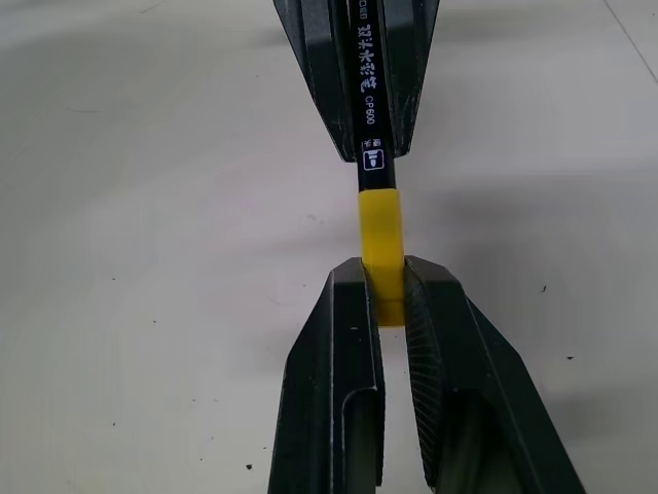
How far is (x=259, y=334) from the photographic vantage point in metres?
0.154

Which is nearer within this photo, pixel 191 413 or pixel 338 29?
pixel 338 29

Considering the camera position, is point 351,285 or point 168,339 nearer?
point 351,285

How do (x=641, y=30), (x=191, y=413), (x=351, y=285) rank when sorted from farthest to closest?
1. (x=641, y=30)
2. (x=191, y=413)
3. (x=351, y=285)

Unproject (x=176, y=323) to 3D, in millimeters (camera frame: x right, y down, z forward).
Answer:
(-56, 29, 155)

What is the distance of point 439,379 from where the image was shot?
0.063 m

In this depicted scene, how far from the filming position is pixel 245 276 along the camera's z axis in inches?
6.44

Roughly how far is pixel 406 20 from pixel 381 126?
0.025m

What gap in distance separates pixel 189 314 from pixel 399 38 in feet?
0.391

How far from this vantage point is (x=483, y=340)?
0.219 ft

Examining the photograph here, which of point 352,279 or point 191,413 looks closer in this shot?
point 352,279

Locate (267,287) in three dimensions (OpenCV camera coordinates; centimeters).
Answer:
(-2.2, 1.6, 16.2)

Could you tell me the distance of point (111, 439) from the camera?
13.8 cm

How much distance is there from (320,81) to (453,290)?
59 mm

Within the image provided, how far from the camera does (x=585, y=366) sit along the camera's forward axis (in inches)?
5.86

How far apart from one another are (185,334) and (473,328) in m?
0.117

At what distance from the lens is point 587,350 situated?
0.498ft

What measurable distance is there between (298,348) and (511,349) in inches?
1.39

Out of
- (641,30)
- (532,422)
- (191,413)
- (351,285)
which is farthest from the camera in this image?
(641,30)

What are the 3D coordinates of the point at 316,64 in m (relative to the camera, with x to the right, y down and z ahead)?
(-0.002, -0.044, 0.098)

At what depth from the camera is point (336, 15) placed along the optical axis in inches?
3.81

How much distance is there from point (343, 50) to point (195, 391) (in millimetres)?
121

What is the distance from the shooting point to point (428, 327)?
70 millimetres
